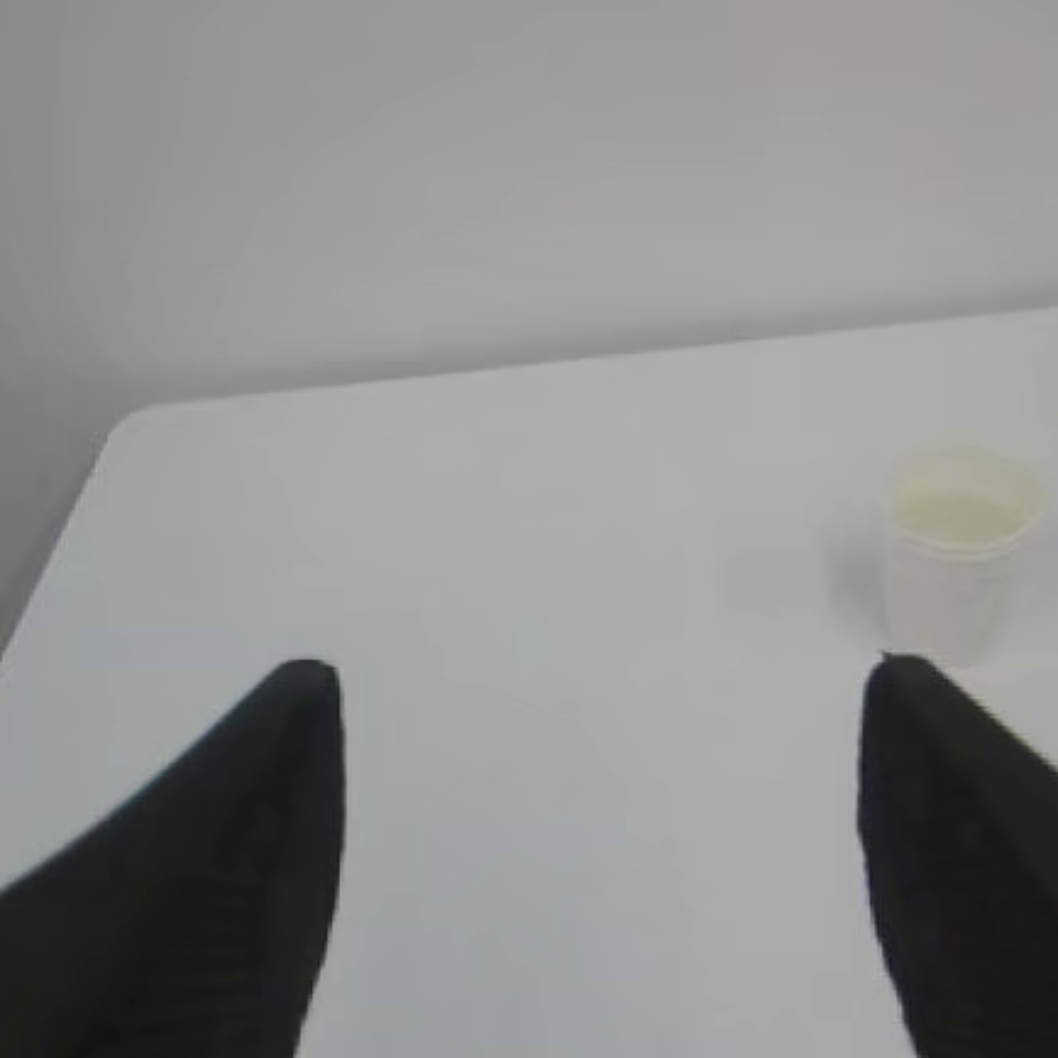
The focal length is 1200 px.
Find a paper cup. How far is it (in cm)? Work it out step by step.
Pixel: (966, 507)
Edge pixels: (889, 535), (1020, 574)
Span in the image = √((1020 - 889)² + (574 - 535)²) = 137 px
Physical span ≈ 5.6 cm
Depth = focal length · physical span / span in the image = 1200 · 5.6 / 137 = 49.1 cm
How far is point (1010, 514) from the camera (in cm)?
51.5
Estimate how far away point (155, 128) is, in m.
0.68
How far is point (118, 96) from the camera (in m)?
0.67
